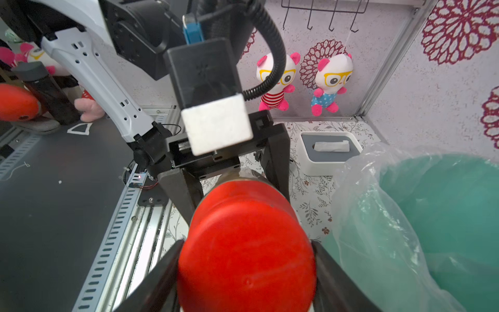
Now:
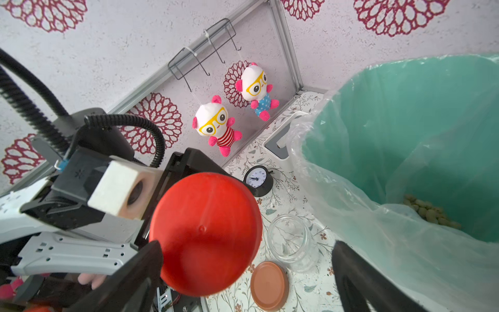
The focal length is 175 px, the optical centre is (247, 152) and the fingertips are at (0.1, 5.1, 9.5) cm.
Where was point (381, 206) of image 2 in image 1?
[441, 290]
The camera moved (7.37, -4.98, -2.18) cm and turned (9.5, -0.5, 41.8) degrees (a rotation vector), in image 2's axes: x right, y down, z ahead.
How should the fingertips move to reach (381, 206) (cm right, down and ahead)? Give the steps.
Same point in image 1: (441, 290)
Lens distortion: small
Corrected for the turn = (441, 290) rotated by (-9.5, 0.5, -41.8) degrees = (516, 150)
Parallax in x = 516 - 381 = 135 px
Pixels from centre = 516 - 247 = 269 px
Depth = (focal length * move right - pixels from centre * move ahead) / parallax = (175 * 7.37 - 269 * (-2.18)) / 135 = (1289.75 - (-586.42)) / 135 = 1876.17 / 135 = 13.9 cm
Right of the camera: about 10.7 cm
Down from the camera: about 4.0 cm
From the fingertips = (right, down, depth) - fingertips = (10.7, 4.0, 13.9) - (0.1, 5.1, 9.5) = (10.6, -1.1, 4.4) cm
Would the fingertips close on that exact spot? no
